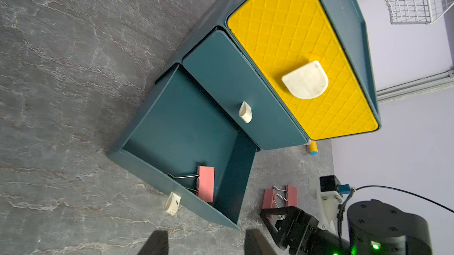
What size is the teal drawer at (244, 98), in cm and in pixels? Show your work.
Actual size ≈ 17.7 cm
Endpoints: (199, 43), (284, 147)
Apparent size = sqrt((284 - 199)^2 + (147 - 43)^2) = 134 px
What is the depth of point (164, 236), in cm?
9.6
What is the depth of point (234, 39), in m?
0.190
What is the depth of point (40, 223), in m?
0.187
